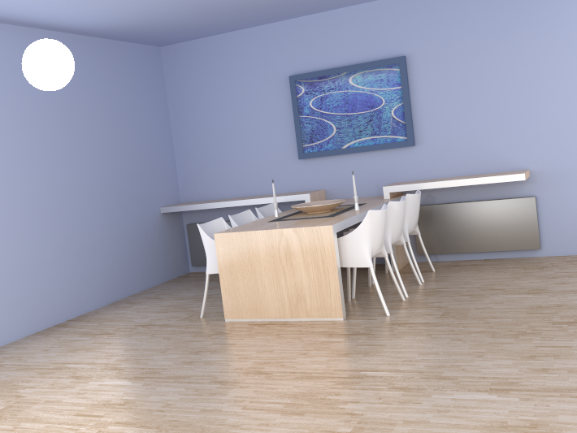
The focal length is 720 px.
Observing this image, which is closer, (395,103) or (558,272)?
(558,272)

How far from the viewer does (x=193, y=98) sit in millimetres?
8294

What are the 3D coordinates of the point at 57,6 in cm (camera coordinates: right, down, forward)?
(-188, -171, 574)

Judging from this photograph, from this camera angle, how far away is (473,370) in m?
3.98

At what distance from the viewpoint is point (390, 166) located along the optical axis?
296 inches

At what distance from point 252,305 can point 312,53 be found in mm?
3190

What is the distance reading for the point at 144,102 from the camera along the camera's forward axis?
7.97 m

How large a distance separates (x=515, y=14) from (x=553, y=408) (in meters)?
4.57

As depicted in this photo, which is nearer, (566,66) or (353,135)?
(566,66)

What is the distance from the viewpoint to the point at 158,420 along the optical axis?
146 inches

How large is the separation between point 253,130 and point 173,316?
267cm

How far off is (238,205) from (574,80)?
3.48 m

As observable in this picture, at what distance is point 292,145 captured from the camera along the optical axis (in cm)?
790

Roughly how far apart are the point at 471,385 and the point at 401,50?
14.3 ft

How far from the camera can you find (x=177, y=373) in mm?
4512

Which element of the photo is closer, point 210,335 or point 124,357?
point 124,357

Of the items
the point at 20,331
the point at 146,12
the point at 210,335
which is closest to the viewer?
the point at 210,335

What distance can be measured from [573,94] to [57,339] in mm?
5072

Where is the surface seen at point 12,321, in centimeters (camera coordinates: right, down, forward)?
(-232, 88, 593)

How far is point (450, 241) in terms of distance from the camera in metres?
7.31

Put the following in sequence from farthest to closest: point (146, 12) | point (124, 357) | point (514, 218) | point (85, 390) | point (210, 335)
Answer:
point (514, 218) → point (146, 12) → point (210, 335) → point (124, 357) → point (85, 390)

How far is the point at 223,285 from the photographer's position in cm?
577

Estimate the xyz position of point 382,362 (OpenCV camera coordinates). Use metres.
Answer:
(0.55, 0.86, 4.29)
